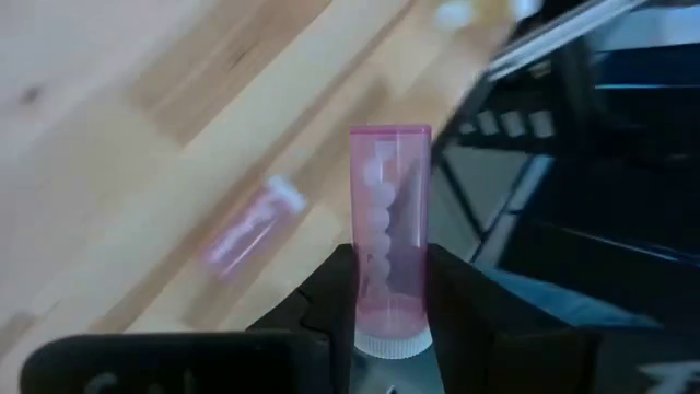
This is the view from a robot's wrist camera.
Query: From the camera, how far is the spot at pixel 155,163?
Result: The camera is 17.9 cm from the spot at pixel 155,163.
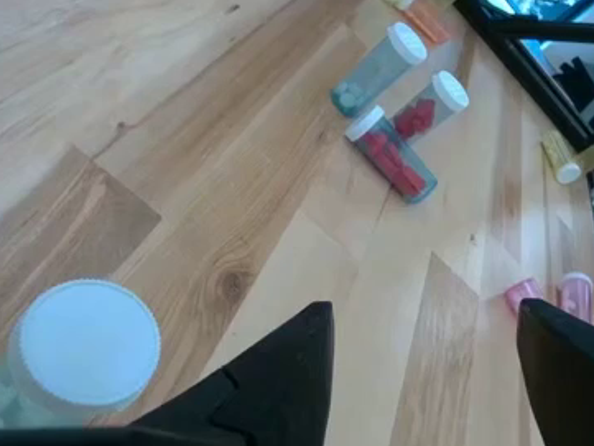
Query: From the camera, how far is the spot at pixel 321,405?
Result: The camera is 9.0 cm from the spot at pixel 321,405.
